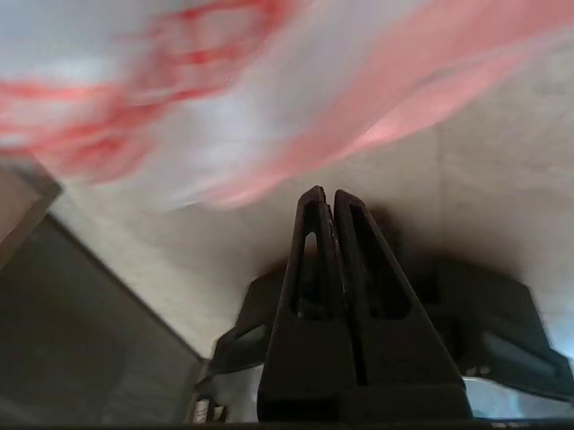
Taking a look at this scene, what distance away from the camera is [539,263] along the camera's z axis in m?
0.585

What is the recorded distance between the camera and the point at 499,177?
1.586 feet

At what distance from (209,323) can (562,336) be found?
0.741 meters

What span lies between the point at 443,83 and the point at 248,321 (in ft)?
1.285

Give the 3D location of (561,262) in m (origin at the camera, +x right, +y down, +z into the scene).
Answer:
(0.423, 0.073, 0.574)

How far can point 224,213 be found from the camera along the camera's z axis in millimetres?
621

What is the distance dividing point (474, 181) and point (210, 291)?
0.553 metres

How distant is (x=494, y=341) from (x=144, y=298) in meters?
0.737

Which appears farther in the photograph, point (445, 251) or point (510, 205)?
point (445, 251)

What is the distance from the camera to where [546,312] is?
2.195 ft

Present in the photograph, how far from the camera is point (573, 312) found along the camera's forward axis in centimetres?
65.2

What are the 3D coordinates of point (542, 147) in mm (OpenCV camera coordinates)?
(301, -80, 440)

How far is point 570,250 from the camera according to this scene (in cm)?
55.2

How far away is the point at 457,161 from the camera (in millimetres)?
477

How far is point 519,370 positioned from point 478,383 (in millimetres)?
65

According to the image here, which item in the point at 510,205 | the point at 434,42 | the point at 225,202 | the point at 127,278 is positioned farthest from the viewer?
the point at 127,278

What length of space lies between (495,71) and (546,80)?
0.054m

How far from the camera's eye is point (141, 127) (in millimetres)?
513

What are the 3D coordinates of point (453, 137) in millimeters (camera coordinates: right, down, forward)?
(199, -93, 453)

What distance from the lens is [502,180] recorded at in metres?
0.487

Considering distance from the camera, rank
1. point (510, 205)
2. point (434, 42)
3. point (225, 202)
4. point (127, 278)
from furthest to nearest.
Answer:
point (127, 278) > point (225, 202) > point (510, 205) > point (434, 42)

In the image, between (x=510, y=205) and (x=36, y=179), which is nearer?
(x=510, y=205)

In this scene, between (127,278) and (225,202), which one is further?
(127,278)
